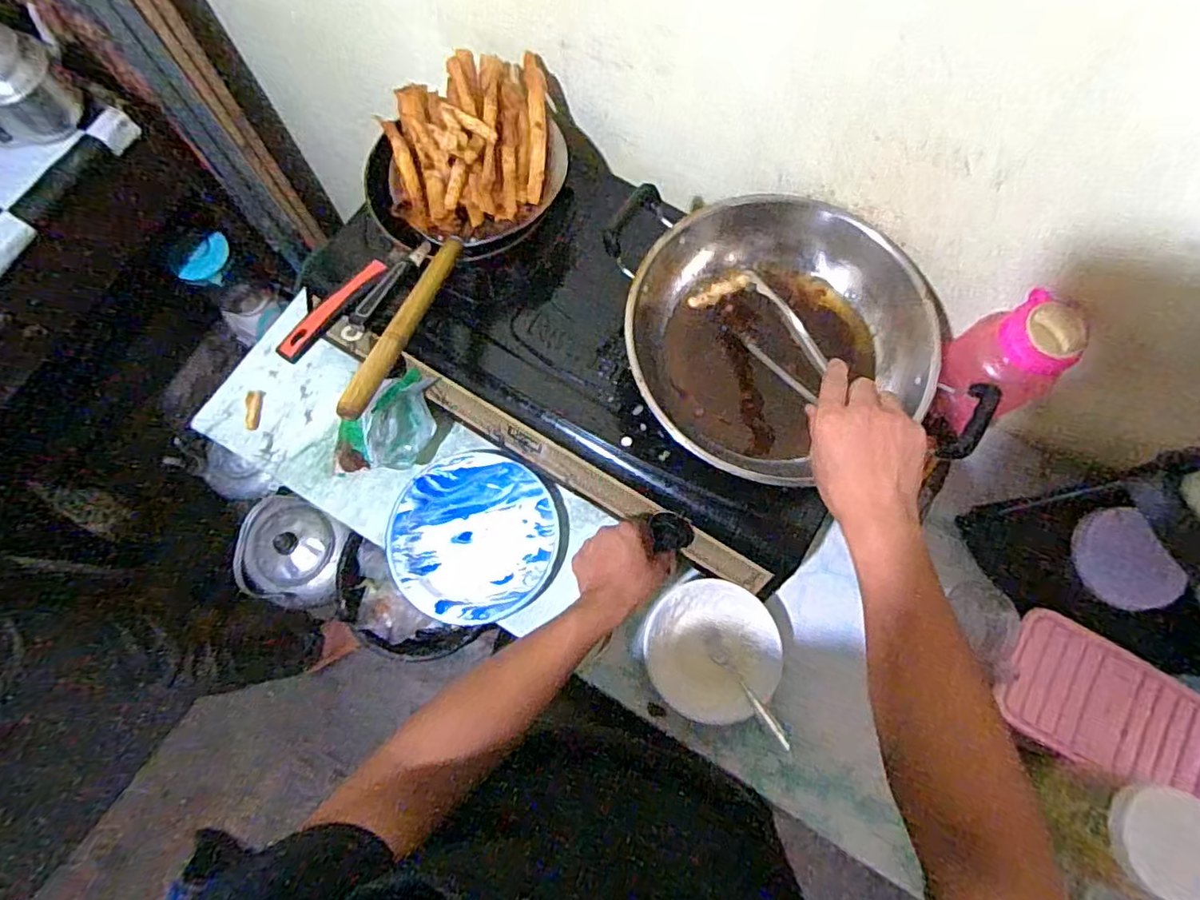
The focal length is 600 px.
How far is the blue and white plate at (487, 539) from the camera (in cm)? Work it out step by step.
Edges: (385, 536), (568, 536)
Real size ≈ 23.5 cm
Size in pixels = 568 - 385 = 183 px
Depth = focal length · real size / size in pixels = 600 · 23.5 / 183 = 77.0 cm
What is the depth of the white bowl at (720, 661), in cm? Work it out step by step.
Edges: (711, 578), (711, 725)
Real size ≈ 17.6 cm
Size in pixels = 725 - 578 = 147 px
Depth = focal length · real size / size in pixels = 600 · 17.6 / 147 = 71.8 cm
